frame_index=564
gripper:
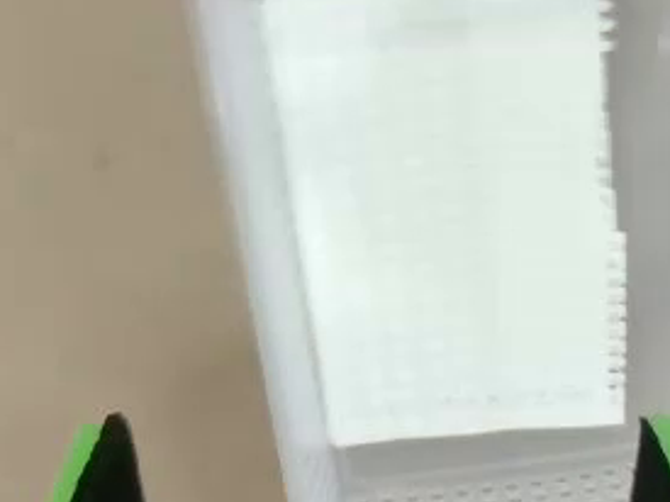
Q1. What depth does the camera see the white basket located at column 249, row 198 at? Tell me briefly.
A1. It's roughly 312 millimetres from the lens.

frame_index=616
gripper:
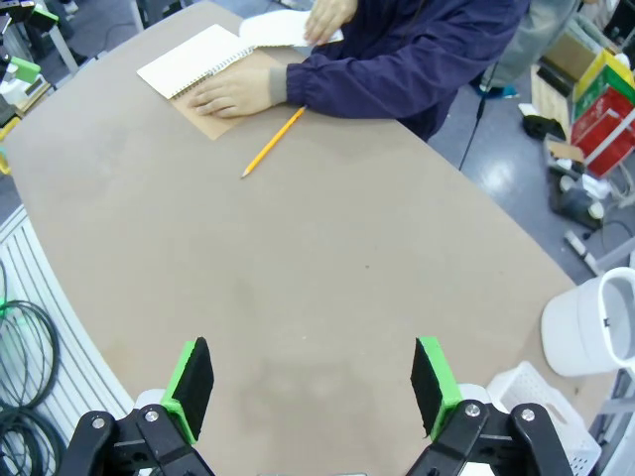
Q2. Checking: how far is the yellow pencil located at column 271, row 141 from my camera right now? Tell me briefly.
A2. Roughly 558 millimetres.

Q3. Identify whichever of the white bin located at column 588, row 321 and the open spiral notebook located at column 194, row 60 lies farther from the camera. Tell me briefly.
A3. My answer is the open spiral notebook.

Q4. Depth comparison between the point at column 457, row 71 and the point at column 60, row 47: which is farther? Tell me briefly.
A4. The point at column 60, row 47 is deeper.

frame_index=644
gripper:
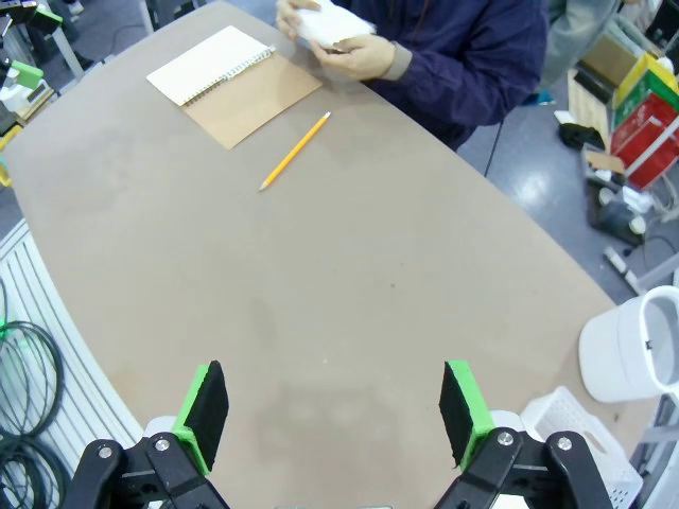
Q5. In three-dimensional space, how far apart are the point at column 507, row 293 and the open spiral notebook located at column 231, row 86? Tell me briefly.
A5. I get 559 millimetres.

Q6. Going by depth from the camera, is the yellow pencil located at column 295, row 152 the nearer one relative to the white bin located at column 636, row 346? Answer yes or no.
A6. no

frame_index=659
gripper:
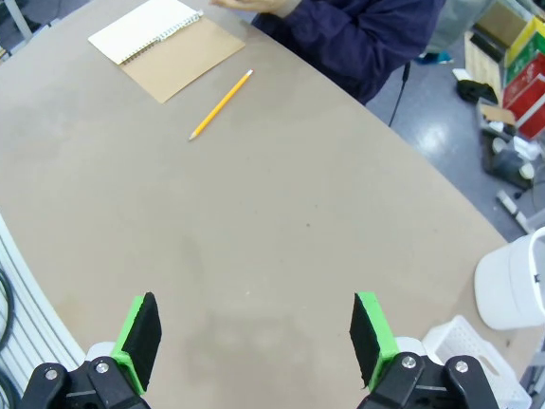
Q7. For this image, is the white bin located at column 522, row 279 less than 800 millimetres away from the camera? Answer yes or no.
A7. yes

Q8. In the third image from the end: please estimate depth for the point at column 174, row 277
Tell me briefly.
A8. It's about 472 millimetres away.

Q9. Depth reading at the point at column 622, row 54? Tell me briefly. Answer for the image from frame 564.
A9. I'd estimate 358 millimetres.

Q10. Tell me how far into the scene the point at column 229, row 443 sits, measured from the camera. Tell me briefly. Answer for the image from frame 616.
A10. Close to 397 millimetres.

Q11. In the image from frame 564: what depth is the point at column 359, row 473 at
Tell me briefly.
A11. The depth is 423 millimetres.

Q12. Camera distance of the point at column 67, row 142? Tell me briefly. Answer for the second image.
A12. Its depth is about 551 millimetres.

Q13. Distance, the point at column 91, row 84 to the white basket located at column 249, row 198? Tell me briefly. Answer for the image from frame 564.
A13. It's about 113 millimetres.

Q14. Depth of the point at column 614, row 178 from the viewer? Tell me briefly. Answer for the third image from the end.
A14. The depth is 1735 millimetres.

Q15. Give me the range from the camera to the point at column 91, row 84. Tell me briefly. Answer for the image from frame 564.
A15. It's about 374 millimetres away.

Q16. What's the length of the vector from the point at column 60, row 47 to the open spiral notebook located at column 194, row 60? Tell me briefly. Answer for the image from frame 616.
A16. Estimated: 1699 millimetres.

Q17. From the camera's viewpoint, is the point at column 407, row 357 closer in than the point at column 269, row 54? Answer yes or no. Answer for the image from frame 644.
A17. yes

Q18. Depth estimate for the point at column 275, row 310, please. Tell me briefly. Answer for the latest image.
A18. 446 millimetres or so.

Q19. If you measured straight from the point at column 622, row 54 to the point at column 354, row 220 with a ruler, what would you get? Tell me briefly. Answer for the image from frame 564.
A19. ~136 millimetres

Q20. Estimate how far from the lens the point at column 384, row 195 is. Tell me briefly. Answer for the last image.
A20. Its depth is about 522 millimetres.

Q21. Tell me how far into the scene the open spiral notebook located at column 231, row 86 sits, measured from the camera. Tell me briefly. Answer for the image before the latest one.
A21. It's roughly 609 millimetres from the lens.

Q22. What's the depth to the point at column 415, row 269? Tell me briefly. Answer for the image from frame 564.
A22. The depth is 388 millimetres.

